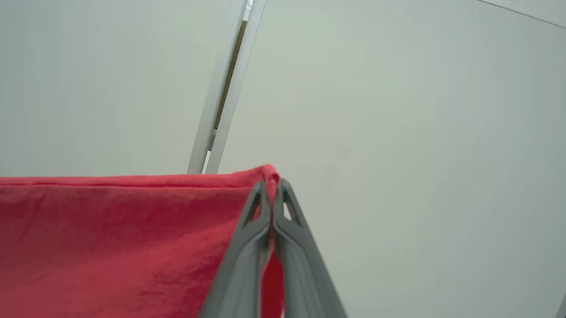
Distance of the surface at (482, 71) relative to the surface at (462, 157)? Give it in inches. 8.5 in
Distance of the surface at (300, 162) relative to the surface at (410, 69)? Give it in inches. 14.0 in
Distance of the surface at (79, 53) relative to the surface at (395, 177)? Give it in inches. 36.1 in
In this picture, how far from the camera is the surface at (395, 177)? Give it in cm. 68.4 cm
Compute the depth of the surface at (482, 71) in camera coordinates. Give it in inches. 26.6 in
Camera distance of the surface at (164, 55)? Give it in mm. 688 mm
